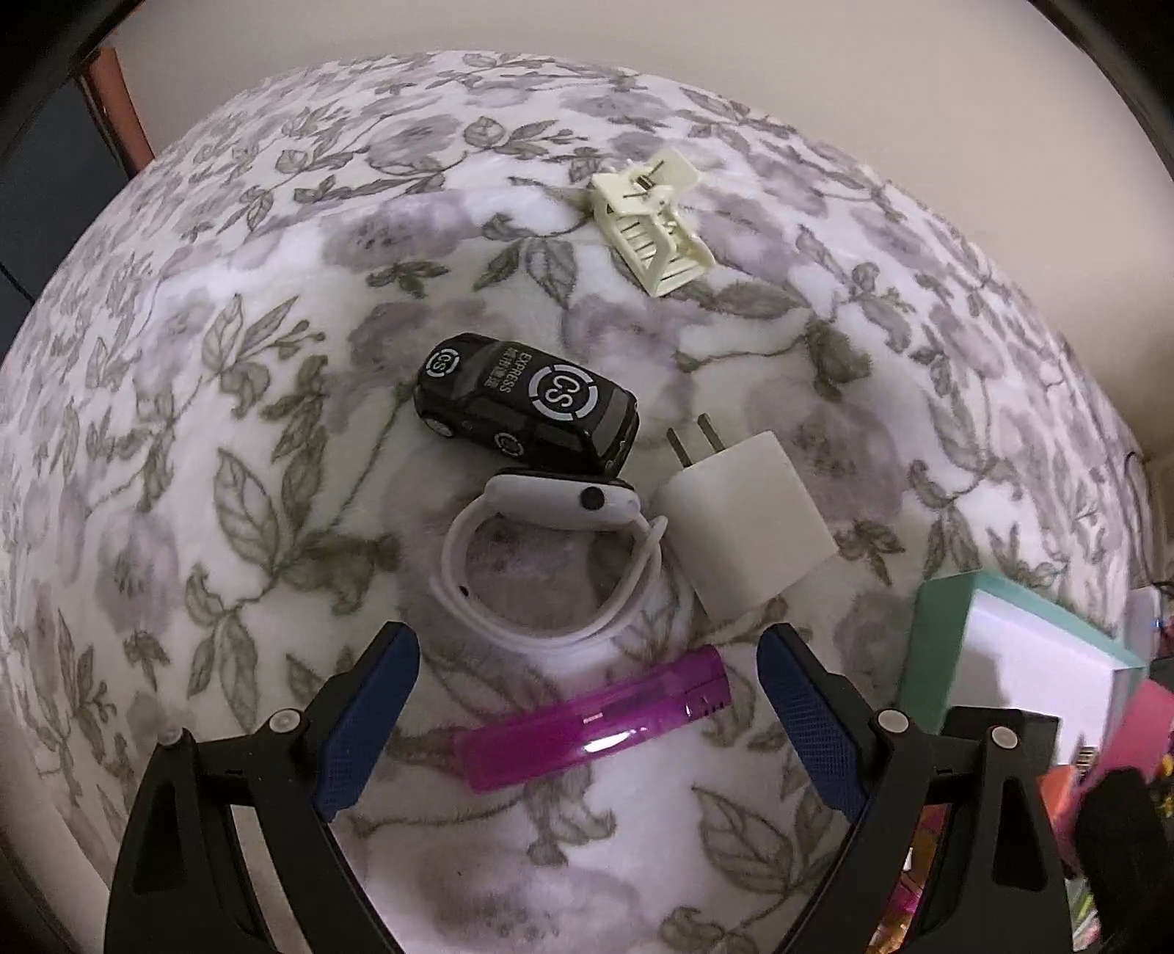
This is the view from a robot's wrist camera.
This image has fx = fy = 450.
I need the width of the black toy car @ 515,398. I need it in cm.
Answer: 3.3
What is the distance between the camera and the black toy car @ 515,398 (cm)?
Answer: 12.1
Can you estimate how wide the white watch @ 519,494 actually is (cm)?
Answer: 5.7
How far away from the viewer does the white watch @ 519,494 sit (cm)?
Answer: 11.0
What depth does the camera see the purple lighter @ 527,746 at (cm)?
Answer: 11.2
